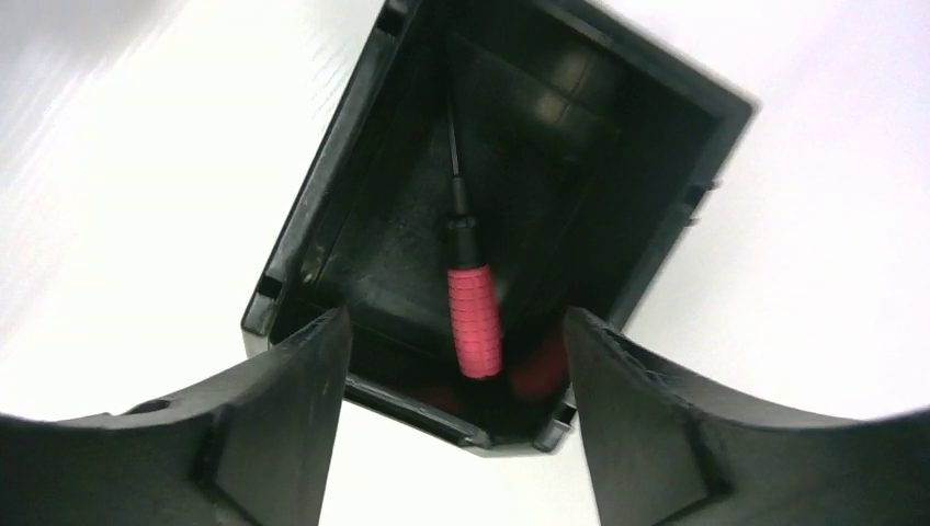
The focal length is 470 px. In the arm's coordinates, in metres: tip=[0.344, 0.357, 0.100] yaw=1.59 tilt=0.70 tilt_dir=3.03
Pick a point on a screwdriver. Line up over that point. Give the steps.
Screwdriver: at (473, 304)
Spot straight below the gripper: (440, 264)
Offset right in the image ≈ 0.013 m
Offset up in the image ≈ -0.014 m
Image right, in the arm's axes = (cos(yaw), sin(yaw)) = (cos(1.59), sin(1.59)) = (-0.019, 1.000)
Image up, in the arm's axes = (-sin(yaw), cos(yaw)) = (-1.000, -0.019)
Move = offset right × image right + offset up × image up = 0.013 × (-0.019, 1.000) + (-0.014) × (-1.000, -0.019) = (0.014, 0.013) m
New position = tip + move = (0.344, 0.357) + (0.014, 0.013) = (0.358, 0.370) m
Distance to move = √(0.014² + 0.013²) = 0.019 m
Lined up already (within 0.02 m)? 0.019 < 0.02, so yes
